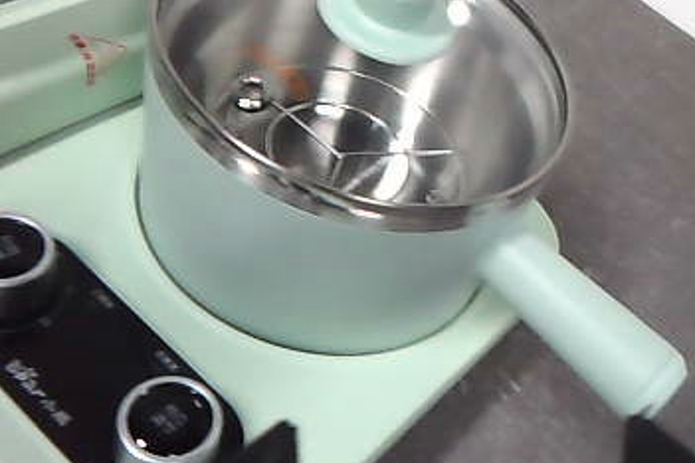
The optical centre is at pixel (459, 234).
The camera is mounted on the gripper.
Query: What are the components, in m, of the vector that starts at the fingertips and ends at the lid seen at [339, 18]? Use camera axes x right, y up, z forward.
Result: -0.044, 0.107, 0.195
